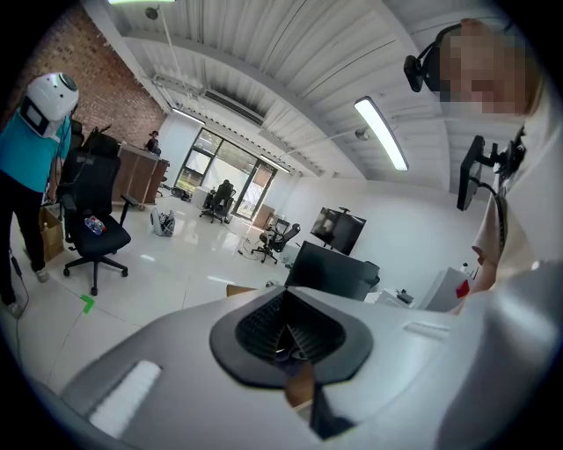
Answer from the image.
Depth-wise, how much farther is the point at (350, 184) than the point at (370, 192)?
A) 0.77 m B) 0.27 m C) 0.54 m D) 0.38 m
C
Along the optical axis, what's the offset from the point at (389, 128) to the point at (262, 251)?
A) 0.98 m B) 2.02 m
B
distance camera the point at (216, 193)
A) 6.49 m B) 2.32 m C) 4.60 m D) 3.26 m
D
Along the viewing direction, how far away is the monitor seen at (330, 272)?
A) 0.69 m B) 1.27 m C) 2.32 m D) 0.38 m
D
In this picture, how far from the camera is the point at (261, 244)?
A) 7.05 m B) 13.85 m C) 3.59 m D) 1.83 m
C
What's the distance from my viewpoint to the point at (350, 265)?
A) 0.75 m B) 0.44 m C) 0.26 m
B
Next, the distance between the monitor seen at (330, 272) and the point at (389, 128).
A) 1.64 m B) 2.63 m
A
